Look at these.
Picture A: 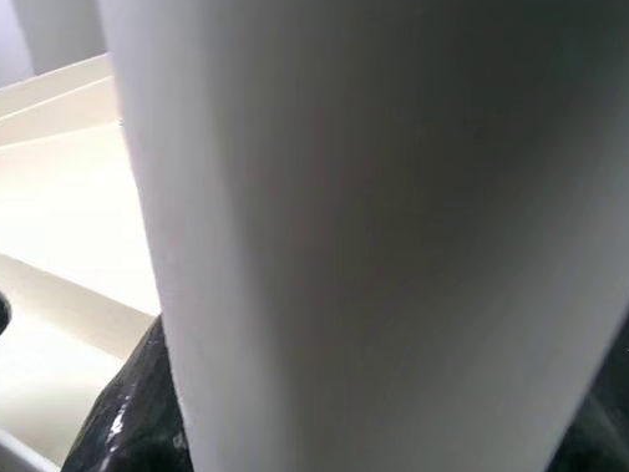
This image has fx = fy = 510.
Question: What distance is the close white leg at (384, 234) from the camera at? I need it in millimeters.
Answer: 53 millimetres

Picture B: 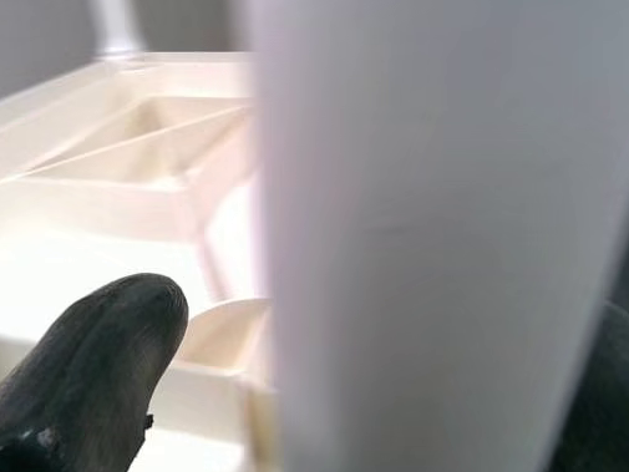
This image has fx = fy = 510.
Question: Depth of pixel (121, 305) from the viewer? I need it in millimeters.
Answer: 78 millimetres

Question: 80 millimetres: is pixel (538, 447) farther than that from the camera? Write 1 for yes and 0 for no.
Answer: 0

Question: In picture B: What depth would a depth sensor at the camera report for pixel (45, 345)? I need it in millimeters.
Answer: 64 millimetres

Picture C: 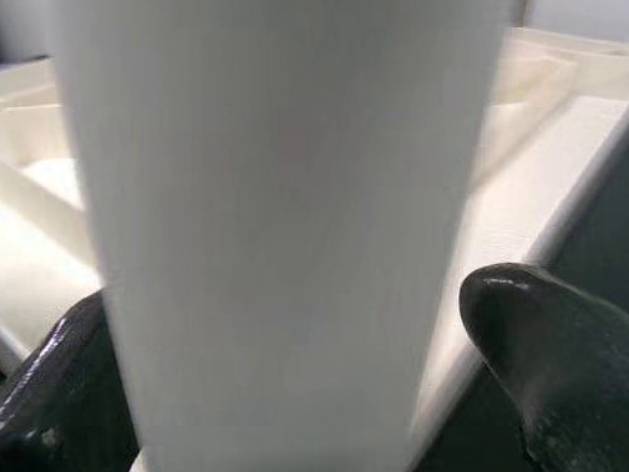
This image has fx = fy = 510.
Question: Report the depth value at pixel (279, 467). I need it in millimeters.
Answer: 63 millimetres

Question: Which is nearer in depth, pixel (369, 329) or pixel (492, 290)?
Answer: Pixel (369, 329)

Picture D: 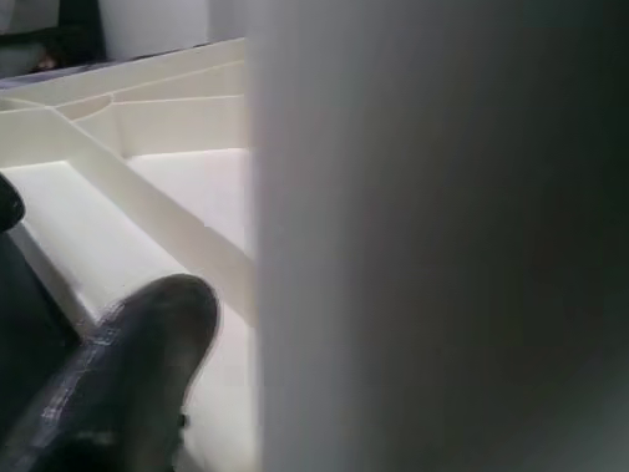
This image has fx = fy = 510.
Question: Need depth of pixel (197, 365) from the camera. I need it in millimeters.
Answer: 84 millimetres

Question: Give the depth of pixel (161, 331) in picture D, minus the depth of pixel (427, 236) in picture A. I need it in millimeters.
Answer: 25 millimetres

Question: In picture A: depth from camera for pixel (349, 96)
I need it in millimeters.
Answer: 48 millimetres

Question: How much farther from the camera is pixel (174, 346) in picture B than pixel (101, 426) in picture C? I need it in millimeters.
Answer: 34 millimetres

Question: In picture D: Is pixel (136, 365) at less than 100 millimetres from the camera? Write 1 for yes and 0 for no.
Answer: 1

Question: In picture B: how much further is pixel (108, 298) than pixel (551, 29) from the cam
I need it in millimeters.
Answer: 24 millimetres

